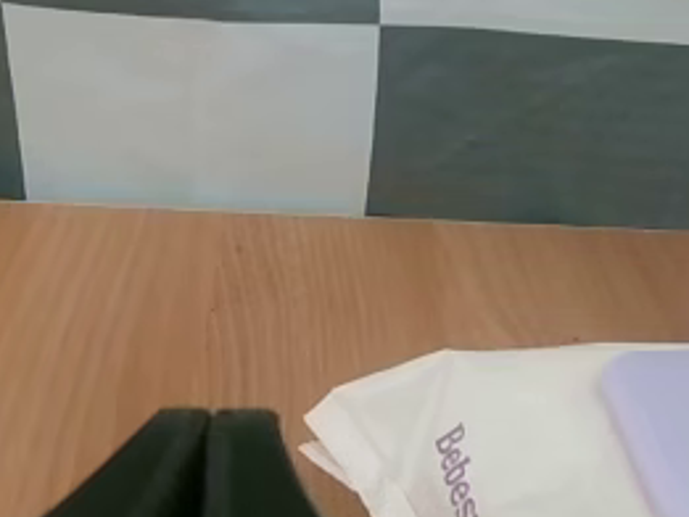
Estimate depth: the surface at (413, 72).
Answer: 17.1 in
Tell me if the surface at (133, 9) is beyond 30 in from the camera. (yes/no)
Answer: no
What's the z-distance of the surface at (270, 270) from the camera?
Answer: 15.7 in
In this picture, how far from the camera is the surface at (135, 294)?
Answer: 15.1 in
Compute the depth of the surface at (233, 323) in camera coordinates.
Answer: 14.6 in
